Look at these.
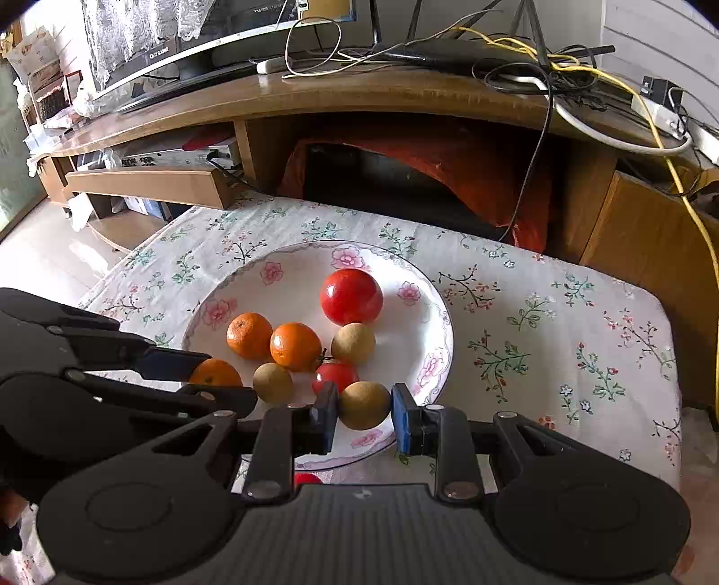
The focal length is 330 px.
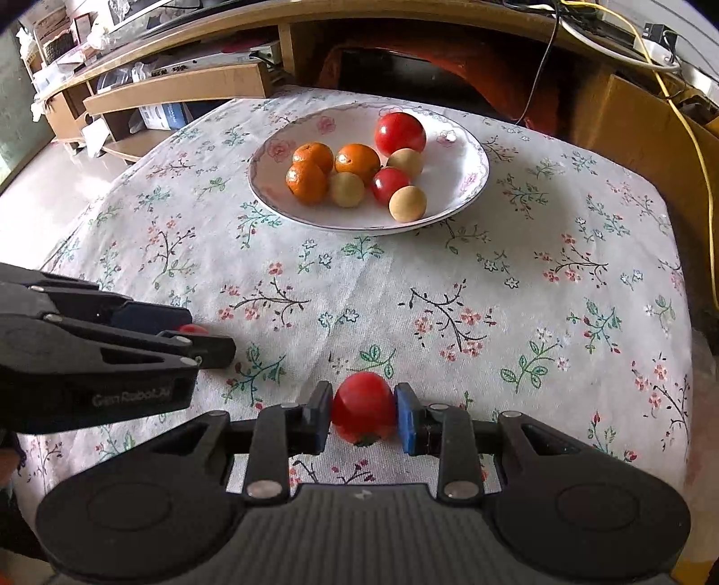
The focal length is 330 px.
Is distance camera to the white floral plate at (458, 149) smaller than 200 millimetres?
no
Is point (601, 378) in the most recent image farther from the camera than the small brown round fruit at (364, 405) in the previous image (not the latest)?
yes
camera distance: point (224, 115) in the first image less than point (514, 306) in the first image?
no
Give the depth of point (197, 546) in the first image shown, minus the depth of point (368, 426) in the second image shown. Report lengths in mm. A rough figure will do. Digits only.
-92
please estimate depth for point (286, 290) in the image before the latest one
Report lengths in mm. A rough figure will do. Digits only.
271
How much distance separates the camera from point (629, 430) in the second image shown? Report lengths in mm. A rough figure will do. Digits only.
140
